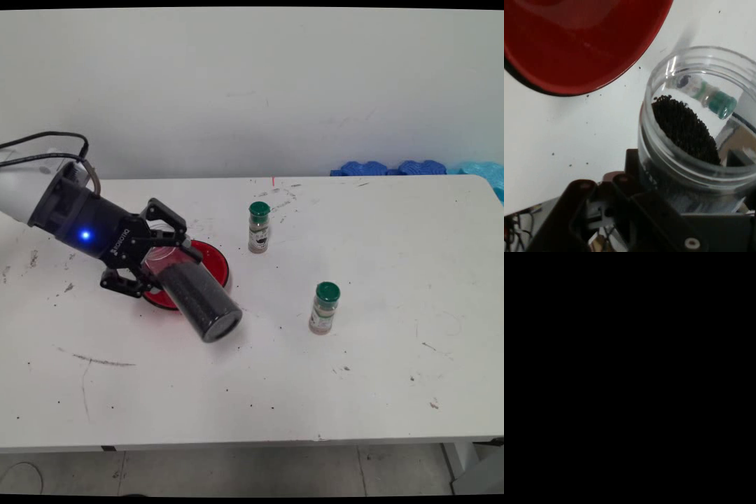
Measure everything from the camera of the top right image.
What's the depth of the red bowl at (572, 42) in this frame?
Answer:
24.0 cm.
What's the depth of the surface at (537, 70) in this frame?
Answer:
19.7 cm.
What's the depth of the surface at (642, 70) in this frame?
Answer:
38.7 cm.
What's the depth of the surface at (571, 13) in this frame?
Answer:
24.5 cm.
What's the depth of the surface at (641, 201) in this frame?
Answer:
11.4 cm.
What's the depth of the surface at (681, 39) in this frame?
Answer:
41.4 cm.
